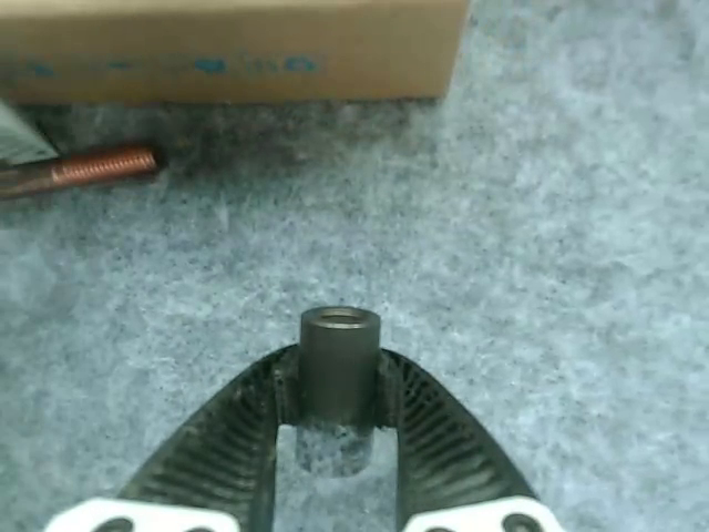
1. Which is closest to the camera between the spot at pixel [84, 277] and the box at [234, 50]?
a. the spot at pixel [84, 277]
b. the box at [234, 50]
b
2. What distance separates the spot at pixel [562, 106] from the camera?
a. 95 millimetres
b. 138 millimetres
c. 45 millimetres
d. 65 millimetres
b
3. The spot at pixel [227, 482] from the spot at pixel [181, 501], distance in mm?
8 millimetres
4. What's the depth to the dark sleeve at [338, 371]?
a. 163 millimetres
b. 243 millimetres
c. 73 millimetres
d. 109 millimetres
d
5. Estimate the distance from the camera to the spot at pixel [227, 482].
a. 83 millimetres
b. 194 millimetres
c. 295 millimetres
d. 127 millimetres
a
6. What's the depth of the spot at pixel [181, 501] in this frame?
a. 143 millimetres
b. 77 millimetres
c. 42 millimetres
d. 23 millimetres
b
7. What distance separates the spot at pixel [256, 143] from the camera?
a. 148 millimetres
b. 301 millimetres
a
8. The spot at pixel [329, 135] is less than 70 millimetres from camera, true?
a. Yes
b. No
b
